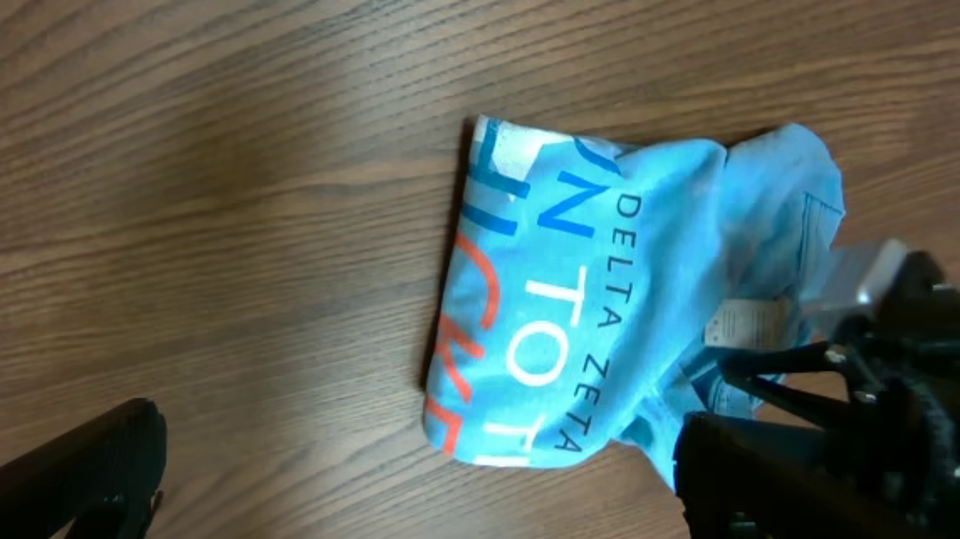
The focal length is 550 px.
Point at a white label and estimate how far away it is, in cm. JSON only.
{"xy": [746, 326], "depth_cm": 31.2}
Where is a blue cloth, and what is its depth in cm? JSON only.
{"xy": [615, 234], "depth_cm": 29.8}
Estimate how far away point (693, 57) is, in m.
0.312
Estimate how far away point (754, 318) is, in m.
0.312
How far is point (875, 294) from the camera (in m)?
0.215
